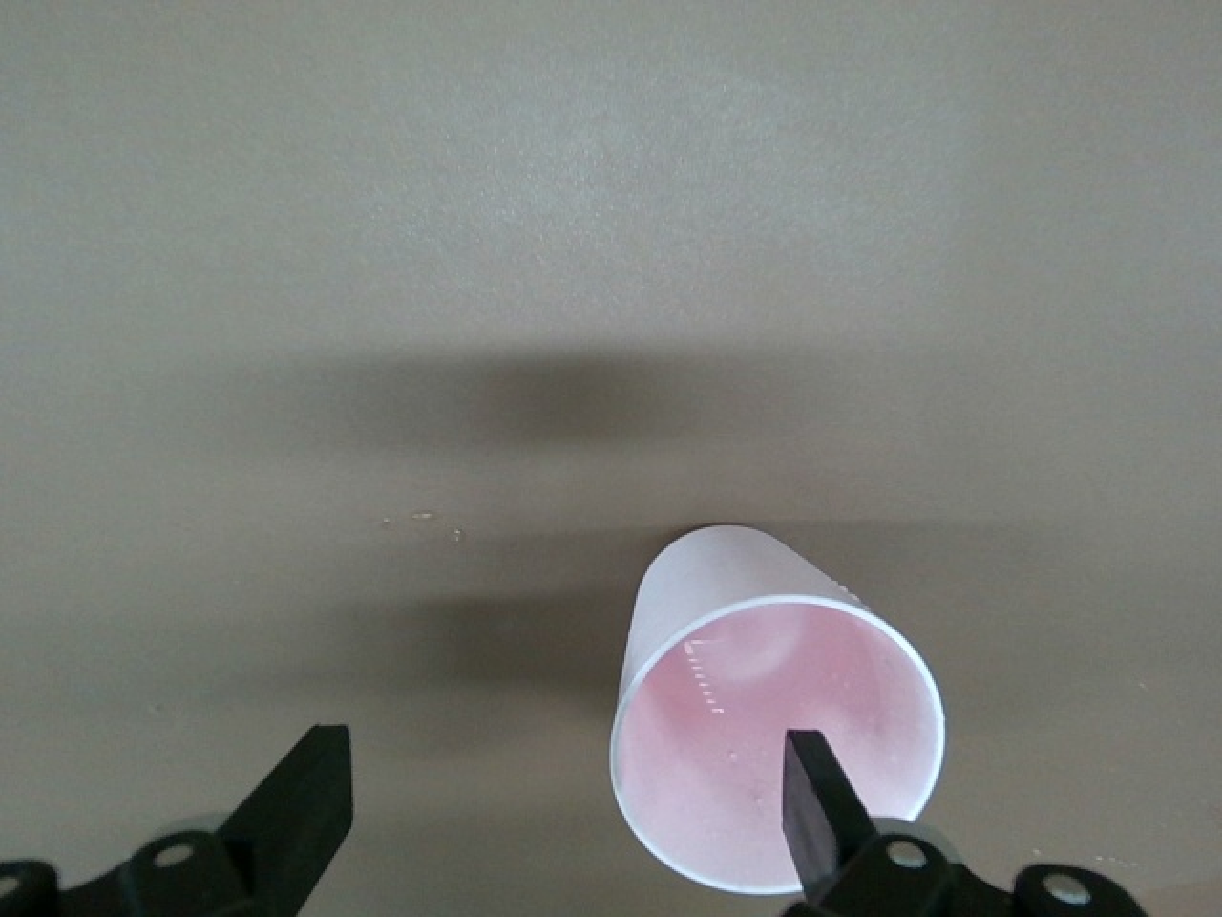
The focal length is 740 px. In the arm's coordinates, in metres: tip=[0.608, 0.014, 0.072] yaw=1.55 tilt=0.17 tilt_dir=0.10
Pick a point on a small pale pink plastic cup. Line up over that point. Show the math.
Small pale pink plastic cup: at (753, 648)
Going straight down, the gripper lands at: (579, 596)
Gap right in the picture ≈ 0.055 m
Gap up in the picture ≈ -0.018 m
Picture right, in the arm's axes = (cos(yaw), sin(yaw)) = (cos(1.55), sin(1.55)) = (0.021, 1.000)
Picture up, in the arm's axes = (-sin(yaw), cos(yaw)) = (-1.000, 0.021)
Move = gap right × picture right + gap up × picture up = 0.055 × (0.021, 1.000) + (-0.018) × (-1.000, 0.021) = (0.019, 0.055) m
New position = tip + move = (0.608, 0.014) + (0.019, 0.055) = (0.627, 0.069) m
Distance to move = √(0.019² + 0.055²) = 0.058 m
Lined up already (within 0.02 m)? 0.058 ≥ 0.02, so no
